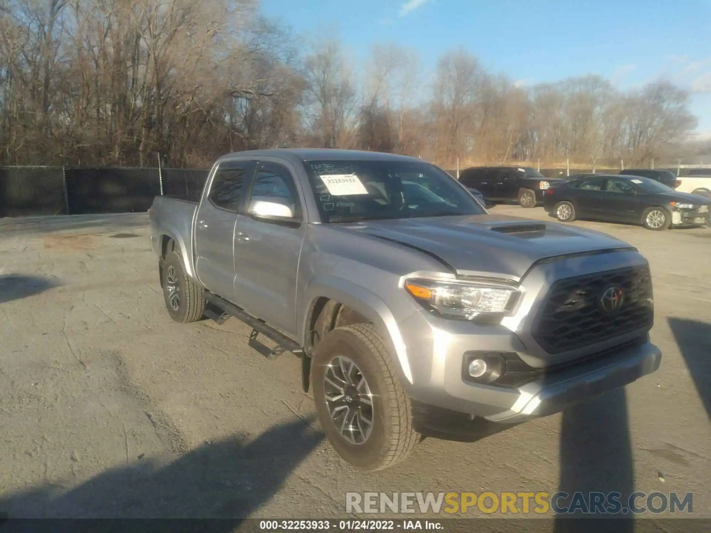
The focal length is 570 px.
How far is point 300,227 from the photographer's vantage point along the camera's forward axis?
13.1ft

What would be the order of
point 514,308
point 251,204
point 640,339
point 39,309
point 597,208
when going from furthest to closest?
point 597,208 > point 39,309 > point 251,204 > point 640,339 > point 514,308

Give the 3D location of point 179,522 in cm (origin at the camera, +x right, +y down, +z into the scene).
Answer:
(-92, 134, 295)

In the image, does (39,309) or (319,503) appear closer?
(319,503)

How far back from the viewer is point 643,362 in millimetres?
3383

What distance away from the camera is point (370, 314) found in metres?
3.17

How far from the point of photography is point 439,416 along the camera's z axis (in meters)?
2.93

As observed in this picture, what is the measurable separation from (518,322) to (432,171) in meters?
2.41

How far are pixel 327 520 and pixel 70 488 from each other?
1.50 metres

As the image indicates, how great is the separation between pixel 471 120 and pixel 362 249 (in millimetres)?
58973

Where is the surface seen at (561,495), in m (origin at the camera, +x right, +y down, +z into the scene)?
(1.17, 1.30, 3.21)

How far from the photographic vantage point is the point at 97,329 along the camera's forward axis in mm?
6242

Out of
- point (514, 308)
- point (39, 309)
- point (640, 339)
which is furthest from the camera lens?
point (39, 309)

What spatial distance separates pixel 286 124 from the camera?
33344mm

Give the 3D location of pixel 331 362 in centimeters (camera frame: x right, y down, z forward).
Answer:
(-15, 59, 349)

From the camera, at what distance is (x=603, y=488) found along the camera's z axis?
326 centimetres

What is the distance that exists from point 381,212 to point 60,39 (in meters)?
27.3

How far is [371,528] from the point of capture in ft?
9.72

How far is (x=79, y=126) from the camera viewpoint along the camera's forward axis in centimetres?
2539

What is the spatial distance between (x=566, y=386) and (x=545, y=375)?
115mm

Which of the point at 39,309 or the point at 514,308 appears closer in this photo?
the point at 514,308

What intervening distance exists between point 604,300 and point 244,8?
3059cm

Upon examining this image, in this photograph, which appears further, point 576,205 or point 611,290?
point 576,205
